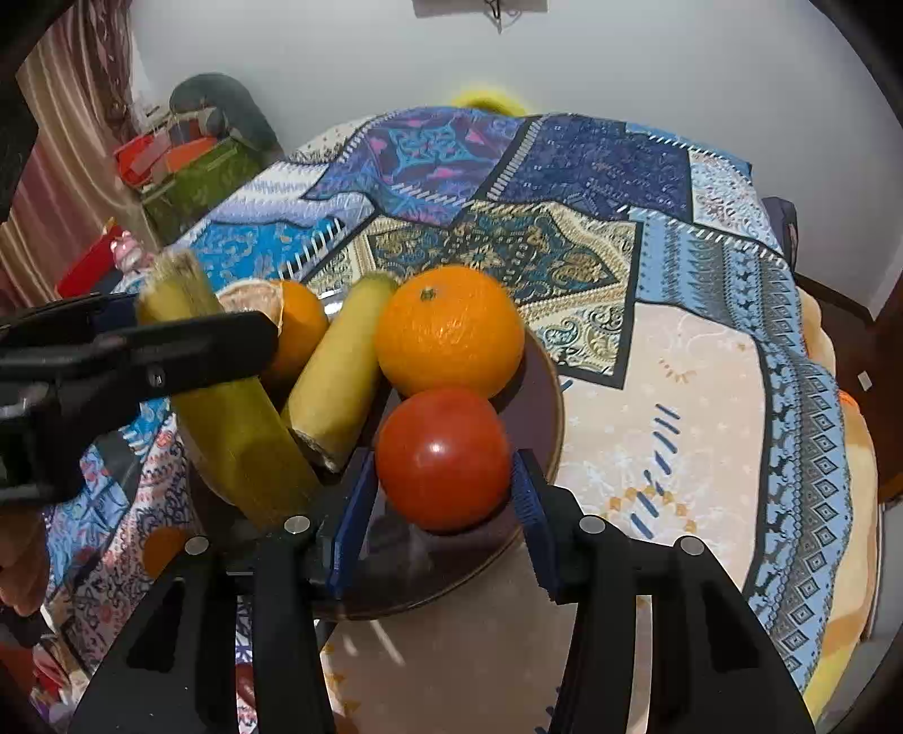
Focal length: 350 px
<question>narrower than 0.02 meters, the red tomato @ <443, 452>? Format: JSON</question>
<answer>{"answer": false}</answer>
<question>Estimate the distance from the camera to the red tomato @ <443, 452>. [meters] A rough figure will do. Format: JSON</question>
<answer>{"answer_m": 0.10}</answer>
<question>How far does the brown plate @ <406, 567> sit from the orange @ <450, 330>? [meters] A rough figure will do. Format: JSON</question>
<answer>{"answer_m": 0.09}</answer>
